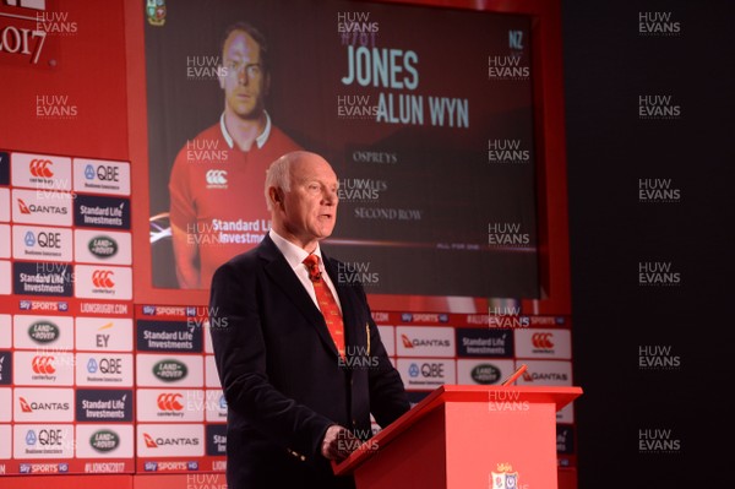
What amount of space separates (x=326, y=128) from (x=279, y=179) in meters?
5.62

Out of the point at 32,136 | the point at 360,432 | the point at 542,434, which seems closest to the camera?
the point at 542,434

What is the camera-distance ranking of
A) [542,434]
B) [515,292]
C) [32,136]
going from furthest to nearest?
[515,292] → [32,136] → [542,434]

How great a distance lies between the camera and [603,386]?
12.5 metres

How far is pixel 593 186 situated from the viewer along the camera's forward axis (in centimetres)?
1287

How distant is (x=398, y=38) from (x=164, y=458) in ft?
9.63

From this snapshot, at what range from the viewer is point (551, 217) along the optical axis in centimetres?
1262

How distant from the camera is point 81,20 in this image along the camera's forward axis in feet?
35.5

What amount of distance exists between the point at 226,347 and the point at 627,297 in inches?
279

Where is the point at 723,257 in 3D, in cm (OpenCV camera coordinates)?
(190, 7, 1265)

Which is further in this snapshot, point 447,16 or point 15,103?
point 447,16

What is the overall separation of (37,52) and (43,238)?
0.89 m

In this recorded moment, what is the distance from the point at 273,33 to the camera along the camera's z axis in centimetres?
1179

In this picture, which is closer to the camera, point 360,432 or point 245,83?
point 360,432

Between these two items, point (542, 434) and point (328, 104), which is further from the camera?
point (328, 104)

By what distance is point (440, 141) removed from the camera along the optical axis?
484 inches

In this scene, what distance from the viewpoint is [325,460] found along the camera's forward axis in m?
5.63

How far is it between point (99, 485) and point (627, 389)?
3.48 metres

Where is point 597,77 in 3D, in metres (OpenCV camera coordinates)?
(1.27, -0.92, 13.05)

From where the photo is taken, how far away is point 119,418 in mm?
10305

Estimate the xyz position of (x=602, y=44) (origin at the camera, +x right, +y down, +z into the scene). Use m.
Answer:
(1.30, -1.10, 13.05)

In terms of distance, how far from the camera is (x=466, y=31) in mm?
12695

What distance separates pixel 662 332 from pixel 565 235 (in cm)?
73
